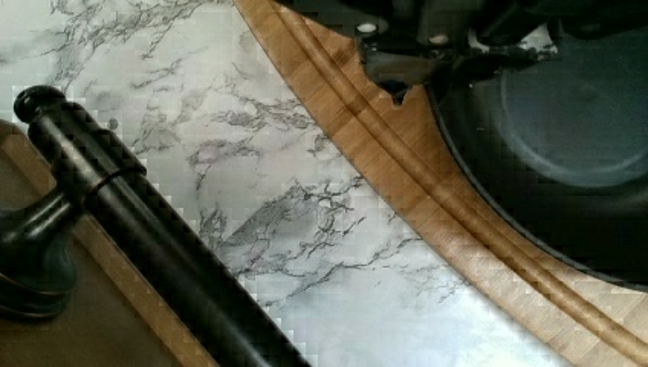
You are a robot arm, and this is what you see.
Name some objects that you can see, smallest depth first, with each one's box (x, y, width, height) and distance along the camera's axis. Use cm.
wooden drawer: [0, 121, 217, 246], 20.9 cm
black plate: [428, 28, 220, 263], 21.7 cm
round wooden board: [235, 0, 413, 365], 22.4 cm

